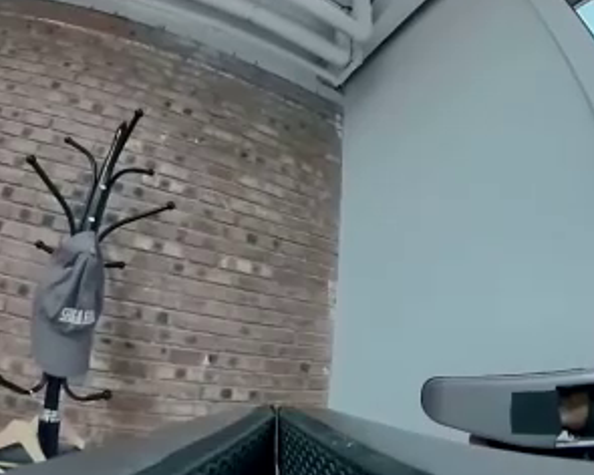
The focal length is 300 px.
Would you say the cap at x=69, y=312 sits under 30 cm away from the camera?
no
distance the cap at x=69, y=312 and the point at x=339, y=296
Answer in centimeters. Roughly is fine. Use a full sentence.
From the cap at x=69, y=312 to the point at x=339, y=296 it is 106 cm.
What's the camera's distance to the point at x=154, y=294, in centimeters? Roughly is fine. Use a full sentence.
The z-distance from the camera to the point at x=154, y=294 is 94 cm.
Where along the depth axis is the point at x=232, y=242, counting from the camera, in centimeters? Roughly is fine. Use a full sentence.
The point at x=232, y=242 lies at roughly 114 cm from the camera.
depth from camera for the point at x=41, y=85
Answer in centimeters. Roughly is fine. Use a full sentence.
From where the picture was taken, the point at x=41, y=85 is about 90 cm away.
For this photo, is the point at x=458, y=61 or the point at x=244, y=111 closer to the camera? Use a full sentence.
Of the point at x=244, y=111 and the point at x=458, y=61, the one nearer the lens is the point at x=458, y=61.
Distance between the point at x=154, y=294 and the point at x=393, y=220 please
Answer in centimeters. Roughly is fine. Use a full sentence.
A string stretched from the point at x=154, y=294 to the point at x=393, y=220 would measure 94 cm.
